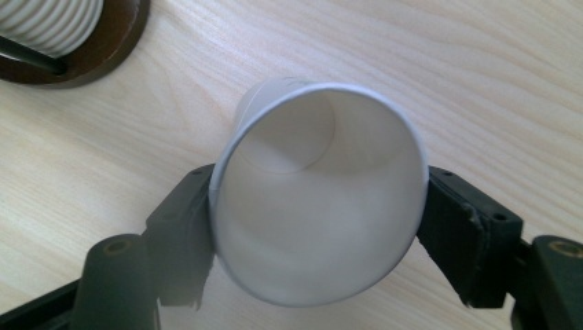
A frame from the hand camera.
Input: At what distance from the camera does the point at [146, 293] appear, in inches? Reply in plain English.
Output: The range from the camera to the point at [146, 293] is 2.0 in.
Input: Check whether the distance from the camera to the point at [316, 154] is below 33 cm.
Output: Yep.
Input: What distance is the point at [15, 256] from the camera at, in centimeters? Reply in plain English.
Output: The point at [15, 256] sits 16.8 cm from the camera.
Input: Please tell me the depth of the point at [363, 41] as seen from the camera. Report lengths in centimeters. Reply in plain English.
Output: The camera is separated from the point at [363, 41] by 17.0 cm.
